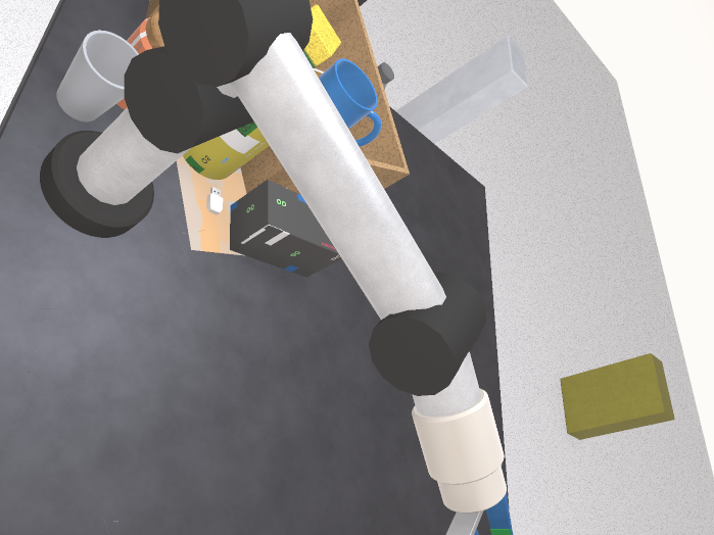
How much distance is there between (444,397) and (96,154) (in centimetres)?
39.0

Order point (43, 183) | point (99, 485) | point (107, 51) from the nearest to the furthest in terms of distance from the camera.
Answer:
point (99, 485) → point (43, 183) → point (107, 51)

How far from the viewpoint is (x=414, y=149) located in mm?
1201

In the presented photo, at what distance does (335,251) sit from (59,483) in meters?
0.398

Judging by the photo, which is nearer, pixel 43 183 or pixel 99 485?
pixel 99 485

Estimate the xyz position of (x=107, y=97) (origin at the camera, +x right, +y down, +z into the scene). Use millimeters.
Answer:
(-251, -171, 655)

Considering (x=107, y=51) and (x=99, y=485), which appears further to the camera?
(x=107, y=51)

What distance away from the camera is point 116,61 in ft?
2.245

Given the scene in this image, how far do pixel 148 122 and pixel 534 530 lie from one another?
2454 mm

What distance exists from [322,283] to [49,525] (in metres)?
0.450

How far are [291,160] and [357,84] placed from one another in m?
0.361

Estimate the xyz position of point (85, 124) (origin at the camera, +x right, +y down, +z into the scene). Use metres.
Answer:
(-0.291, -0.153, 0.697)

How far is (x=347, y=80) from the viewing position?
0.840 metres

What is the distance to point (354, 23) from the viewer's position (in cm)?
98.1

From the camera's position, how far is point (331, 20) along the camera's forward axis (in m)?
1.014

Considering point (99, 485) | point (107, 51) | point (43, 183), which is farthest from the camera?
point (107, 51)

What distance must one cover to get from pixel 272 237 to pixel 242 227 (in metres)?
0.041

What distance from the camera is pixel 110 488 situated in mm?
573

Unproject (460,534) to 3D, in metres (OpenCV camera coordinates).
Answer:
(0.091, 0.237, 0.567)

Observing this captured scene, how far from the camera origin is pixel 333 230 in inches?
21.18

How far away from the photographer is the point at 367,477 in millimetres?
806

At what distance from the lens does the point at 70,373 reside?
0.585 m
